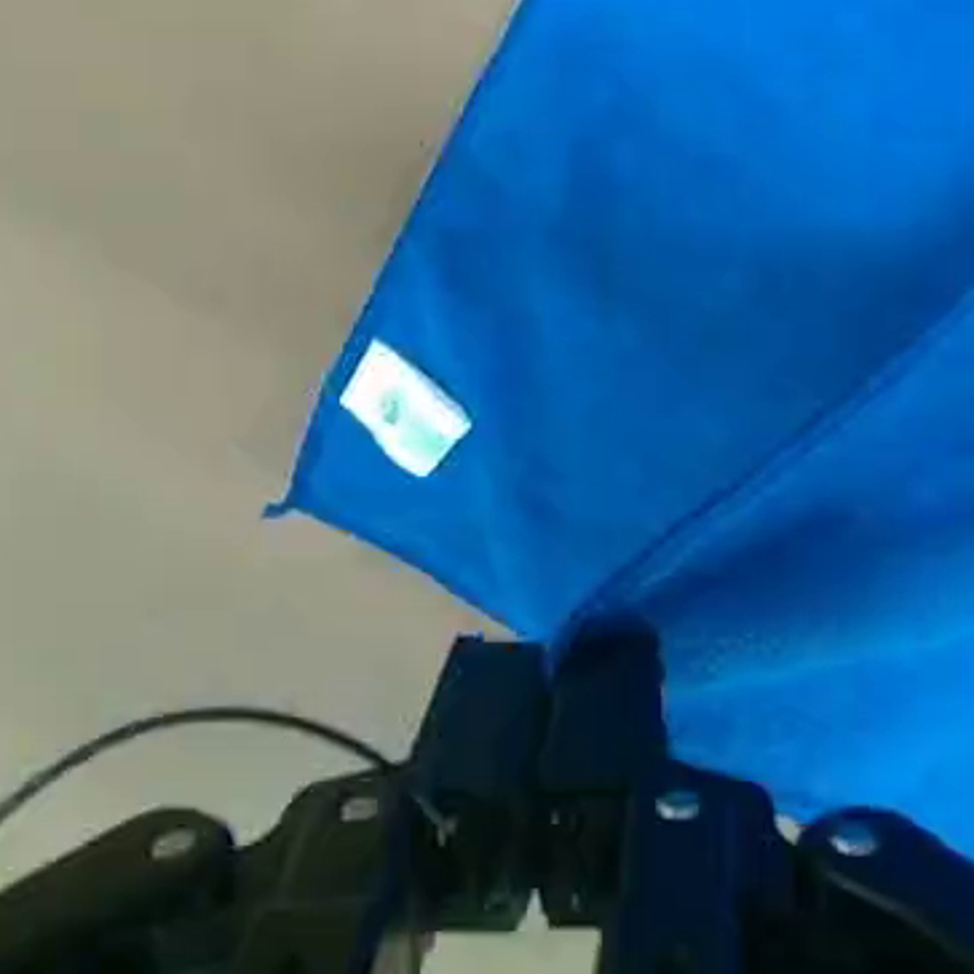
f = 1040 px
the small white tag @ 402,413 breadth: 3 centimeters
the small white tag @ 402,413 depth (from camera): 28 centimeters
